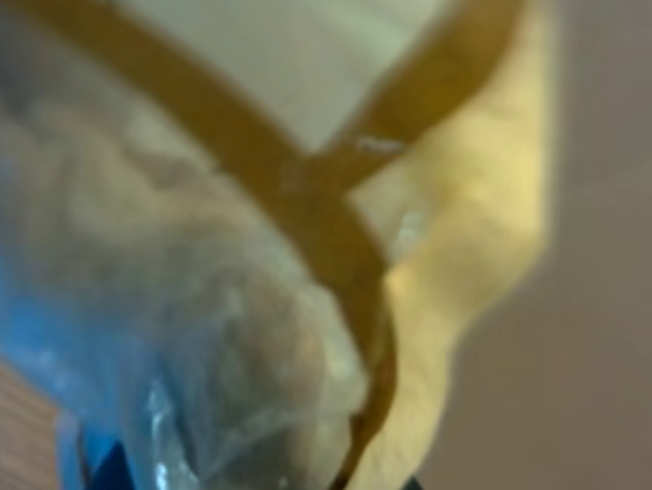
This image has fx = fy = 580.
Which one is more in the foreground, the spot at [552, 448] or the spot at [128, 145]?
The spot at [128, 145]
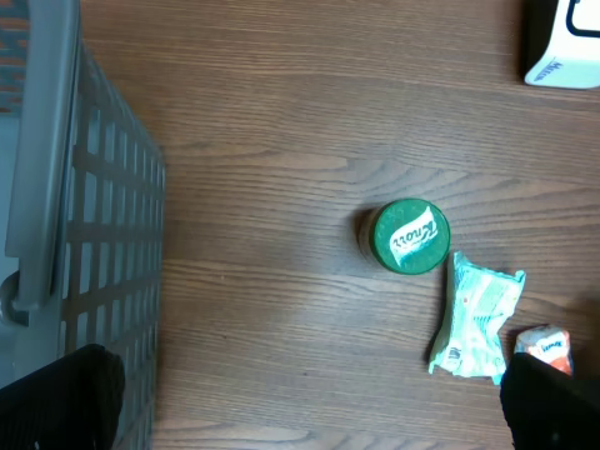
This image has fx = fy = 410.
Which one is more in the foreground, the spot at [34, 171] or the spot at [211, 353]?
The spot at [34, 171]
